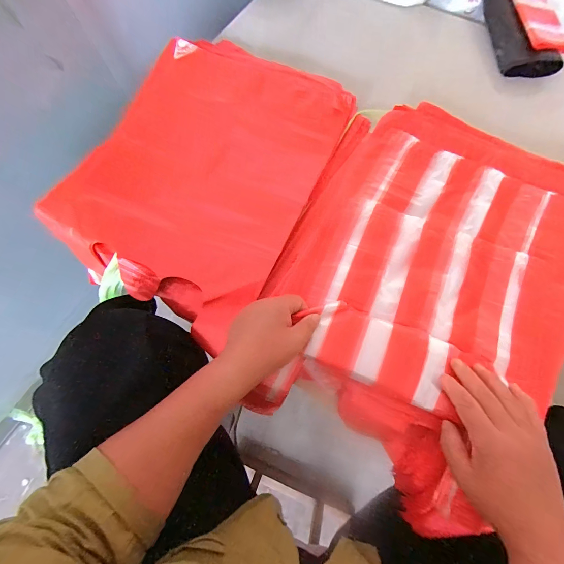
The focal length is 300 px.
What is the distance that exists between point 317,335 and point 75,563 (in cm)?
29.9

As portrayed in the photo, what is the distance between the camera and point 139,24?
1.900 ft

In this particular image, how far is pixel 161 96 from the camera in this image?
52.9cm

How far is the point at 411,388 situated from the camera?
1.179ft

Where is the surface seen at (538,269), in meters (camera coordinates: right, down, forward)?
(0.357, -0.017, 0.419)

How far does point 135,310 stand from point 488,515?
0.482 meters

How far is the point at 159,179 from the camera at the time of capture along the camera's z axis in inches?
18.89

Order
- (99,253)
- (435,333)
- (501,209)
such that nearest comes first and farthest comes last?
(435,333)
(501,209)
(99,253)

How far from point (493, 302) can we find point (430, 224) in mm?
131

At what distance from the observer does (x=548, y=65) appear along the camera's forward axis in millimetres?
532

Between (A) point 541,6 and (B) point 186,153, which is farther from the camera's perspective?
(A) point 541,6

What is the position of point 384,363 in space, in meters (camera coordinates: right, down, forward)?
(0.126, 0.099, 0.370)

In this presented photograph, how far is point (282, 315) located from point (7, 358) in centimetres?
77.8

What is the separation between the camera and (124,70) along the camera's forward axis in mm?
584

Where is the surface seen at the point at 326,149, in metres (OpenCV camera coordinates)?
(0.076, -0.223, 0.508)

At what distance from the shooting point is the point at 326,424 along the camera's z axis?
0.812m

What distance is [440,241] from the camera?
1.361 ft

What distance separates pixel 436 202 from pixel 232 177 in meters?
0.323

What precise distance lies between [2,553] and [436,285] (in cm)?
48.8

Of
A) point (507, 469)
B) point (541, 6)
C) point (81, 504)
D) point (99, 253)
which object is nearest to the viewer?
point (81, 504)

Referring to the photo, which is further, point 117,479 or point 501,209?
point 501,209

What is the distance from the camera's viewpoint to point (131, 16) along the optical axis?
0.560 m

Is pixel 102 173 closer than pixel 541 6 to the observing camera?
Yes
